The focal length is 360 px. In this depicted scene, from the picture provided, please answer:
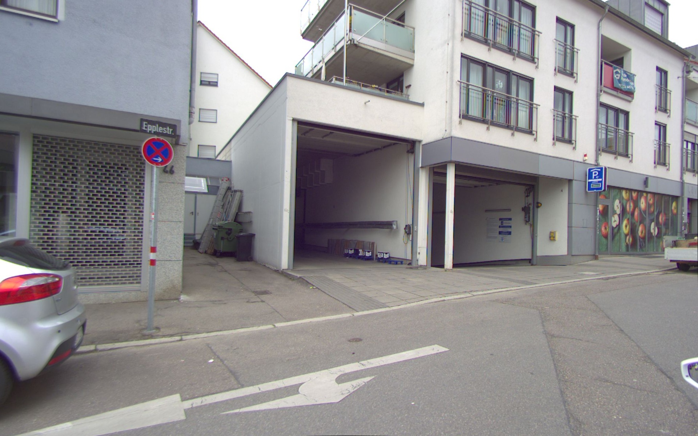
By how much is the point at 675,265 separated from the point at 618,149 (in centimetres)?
664

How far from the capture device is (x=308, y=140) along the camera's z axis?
1507 cm

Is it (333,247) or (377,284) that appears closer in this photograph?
(377,284)

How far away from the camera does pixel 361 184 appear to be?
1724cm

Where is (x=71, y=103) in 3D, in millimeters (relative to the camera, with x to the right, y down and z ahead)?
(-4339, -1741, 5546)

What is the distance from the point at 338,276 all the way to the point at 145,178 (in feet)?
16.4

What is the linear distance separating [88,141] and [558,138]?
53.4 ft

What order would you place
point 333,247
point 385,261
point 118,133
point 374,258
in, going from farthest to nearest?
point 333,247
point 374,258
point 385,261
point 118,133

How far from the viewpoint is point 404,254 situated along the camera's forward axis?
14.1 metres

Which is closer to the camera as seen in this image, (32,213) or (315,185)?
(32,213)

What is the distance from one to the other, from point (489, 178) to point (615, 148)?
7.22 metres

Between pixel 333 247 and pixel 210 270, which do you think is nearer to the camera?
pixel 210 270

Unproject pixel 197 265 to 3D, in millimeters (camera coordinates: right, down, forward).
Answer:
(-5081, 1408, 11839)

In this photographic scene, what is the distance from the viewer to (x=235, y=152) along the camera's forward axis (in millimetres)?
17811

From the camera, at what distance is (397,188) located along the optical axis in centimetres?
1458

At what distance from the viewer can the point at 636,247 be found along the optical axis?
721 inches

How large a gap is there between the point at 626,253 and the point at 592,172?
195 inches

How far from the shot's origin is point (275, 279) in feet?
31.3

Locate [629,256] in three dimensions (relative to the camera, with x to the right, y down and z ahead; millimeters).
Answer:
(12395, 1544, 15976)

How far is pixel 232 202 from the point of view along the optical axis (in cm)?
1610

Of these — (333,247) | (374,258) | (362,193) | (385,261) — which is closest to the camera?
(385,261)

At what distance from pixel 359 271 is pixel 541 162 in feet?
29.8

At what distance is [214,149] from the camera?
92.9ft
